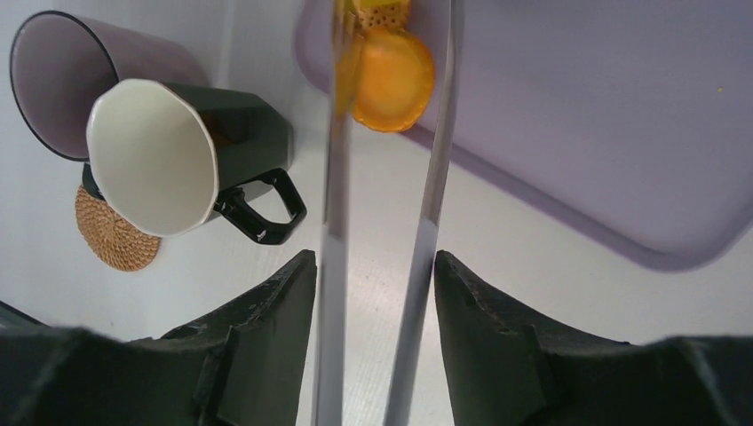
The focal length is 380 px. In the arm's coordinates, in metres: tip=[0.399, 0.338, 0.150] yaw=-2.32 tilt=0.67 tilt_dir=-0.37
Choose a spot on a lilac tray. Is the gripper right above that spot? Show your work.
Lilac tray: at (605, 128)
Where the gripper would land: (429, 185)
Offset right in the image: about 0.107 m
Offset up in the image: about 0.044 m
Image right, in the arm's axes = (cos(yaw), sin(yaw)) = (cos(-2.32), sin(-2.32)) = (-0.681, -0.732)
Image up, in the arm's axes = (-sin(yaw), cos(yaw)) = (0.732, -0.681)
Move = offset right * image right + offset up * image up = 0.107 * (-0.681, -0.732) + 0.044 * (0.732, -0.681) = (-0.041, -0.108) m
New position = tip + move = (0.399, 0.338) + (-0.041, -0.108) = (0.358, 0.230) m
Distance to move = sqrt((-0.041)^2 + (-0.108)^2) = 0.116 m
Lined up (within 0.02 m)? 0.116 >= 0.02, so no
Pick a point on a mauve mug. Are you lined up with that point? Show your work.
Mauve mug: at (76, 53)
Where the gripper would land: (429, 185)
Offset right in the image: about -0.243 m
Offset up in the image: about 0.091 m
Image right, in the arm's axes = (cos(yaw), sin(yaw)) = (cos(-2.32), sin(-2.32)) = (-0.681, -0.732)
Image up, in the arm's axes = (-sin(yaw), cos(yaw)) = (0.732, -0.681)
Move = offset right * image right + offset up * image up = -0.243 * (-0.681, -0.732) + 0.091 * (0.732, -0.681) = (0.232, 0.116) m
New position = tip + move = (0.399, 0.338) + (0.232, 0.116) = (0.631, 0.454) m
Distance to move = sqrt(0.232^2 + 0.116^2) = 0.259 m
Lined up (within 0.02 m)? 0.259 >= 0.02, so no
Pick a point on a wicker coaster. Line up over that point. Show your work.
Wicker coaster: at (121, 244)
Where the gripper would land: (429, 185)
Offset right in the image: about -0.298 m
Offset up in the image: about -0.075 m
Image right, in the arm's axes = (cos(yaw), sin(yaw)) = (cos(-2.32), sin(-2.32)) = (-0.681, -0.732)
Image up, in the arm's axes = (-sin(yaw), cos(yaw)) = (0.732, -0.681)
Move = offset right * image right + offset up * image up = -0.298 * (-0.681, -0.732) + (-0.075) * (0.732, -0.681) = (0.148, 0.269) m
New position = tip + move = (0.399, 0.338) + (0.148, 0.269) = (0.547, 0.607) m
Distance to move = sqrt(0.148^2 + 0.269^2) = 0.307 m
Lined up already (within 0.02 m)? 0.307 >= 0.02, so no
